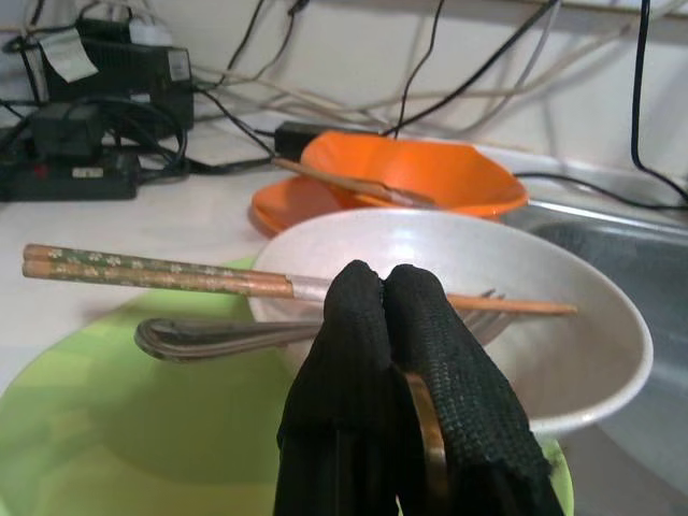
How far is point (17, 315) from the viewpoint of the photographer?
24.9cm

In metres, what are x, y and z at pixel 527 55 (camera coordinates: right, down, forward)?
(0.214, -0.240, 0.507)

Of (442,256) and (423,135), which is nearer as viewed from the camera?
(442,256)

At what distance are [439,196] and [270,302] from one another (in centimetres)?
29.9

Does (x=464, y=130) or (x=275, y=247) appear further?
(x=464, y=130)

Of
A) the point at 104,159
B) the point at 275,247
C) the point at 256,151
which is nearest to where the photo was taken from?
the point at 275,247

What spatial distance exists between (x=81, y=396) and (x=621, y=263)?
1.727 ft

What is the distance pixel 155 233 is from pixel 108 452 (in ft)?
0.727

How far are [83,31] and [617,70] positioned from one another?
64.2 cm

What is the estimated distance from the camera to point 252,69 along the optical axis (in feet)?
1.980

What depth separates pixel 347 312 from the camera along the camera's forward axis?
2.97 inches

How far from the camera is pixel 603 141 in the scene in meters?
0.535

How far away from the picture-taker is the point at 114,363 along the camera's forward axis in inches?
8.24

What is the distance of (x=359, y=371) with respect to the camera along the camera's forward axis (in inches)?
2.48

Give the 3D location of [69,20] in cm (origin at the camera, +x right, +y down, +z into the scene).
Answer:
(-36.0, -30.9, 56.0)

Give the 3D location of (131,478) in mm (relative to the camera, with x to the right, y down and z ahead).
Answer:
(-80, 83, 161)

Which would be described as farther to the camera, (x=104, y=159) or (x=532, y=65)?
(x=532, y=65)

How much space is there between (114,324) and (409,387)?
22.0 centimetres

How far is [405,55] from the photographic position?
54.1cm

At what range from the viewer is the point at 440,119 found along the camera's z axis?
1.892 ft

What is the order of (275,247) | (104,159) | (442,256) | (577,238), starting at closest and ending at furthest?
(275,247)
(442,256)
(104,159)
(577,238)

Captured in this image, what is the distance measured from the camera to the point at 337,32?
555mm

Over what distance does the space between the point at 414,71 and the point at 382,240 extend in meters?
0.380
